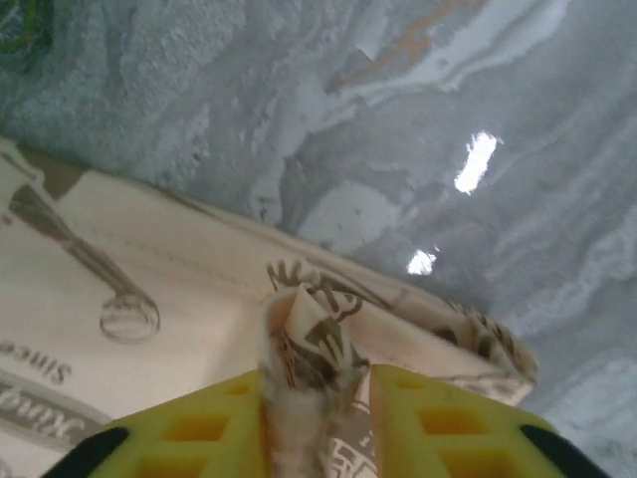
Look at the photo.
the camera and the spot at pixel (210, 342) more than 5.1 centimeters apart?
yep
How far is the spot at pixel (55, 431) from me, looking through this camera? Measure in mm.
Close to 124 millimeters.
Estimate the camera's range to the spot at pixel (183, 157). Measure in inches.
It's 4.0 inches away.
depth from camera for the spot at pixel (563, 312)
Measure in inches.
Around 5.0 inches.
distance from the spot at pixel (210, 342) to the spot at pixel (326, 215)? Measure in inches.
Best guess: 2.1 inches.
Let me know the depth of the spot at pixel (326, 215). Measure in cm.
The spot at pixel (326, 215) sits about 11.0 centimeters away.
